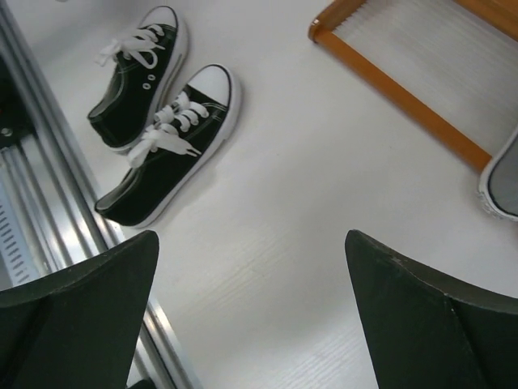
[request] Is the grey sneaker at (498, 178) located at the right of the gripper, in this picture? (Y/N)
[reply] Y
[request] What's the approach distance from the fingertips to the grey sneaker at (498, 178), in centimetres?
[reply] To be level with the grey sneaker at (498, 178), the gripper must still advance 13.7 centimetres.
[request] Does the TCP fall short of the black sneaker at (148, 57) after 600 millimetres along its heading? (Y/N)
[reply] N
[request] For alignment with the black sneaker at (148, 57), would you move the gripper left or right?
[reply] The side of the gripper that the black sneaker at (148, 57) is on is the left.
